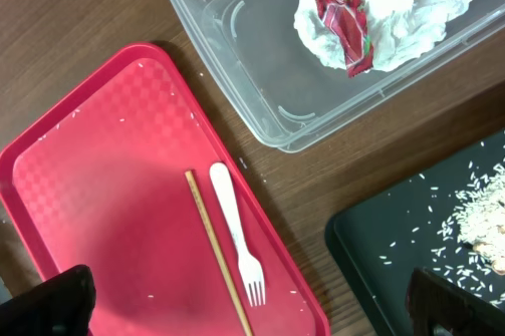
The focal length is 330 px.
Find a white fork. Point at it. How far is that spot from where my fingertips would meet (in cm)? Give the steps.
Where the fingertips would meet: at (249, 282), depth: about 9.5 cm
White fork: at (249, 265), depth: about 35.6 cm
Forward = object depth - fingertip depth = 35.6 - 9.5 = 26.1 cm
Right of the fingertips: about 0.0 cm
Down from the fingertips: about 7.8 cm
Total distance = sqrt(forward^2 + right^2 + down^2) = sqrt(26.1^2 + 0.0^2 + 7.8^2) = 27.2 cm
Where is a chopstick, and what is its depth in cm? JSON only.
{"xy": [189, 173], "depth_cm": 37.3}
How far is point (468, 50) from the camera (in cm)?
30.8
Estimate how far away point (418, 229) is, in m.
0.32
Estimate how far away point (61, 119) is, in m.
0.41
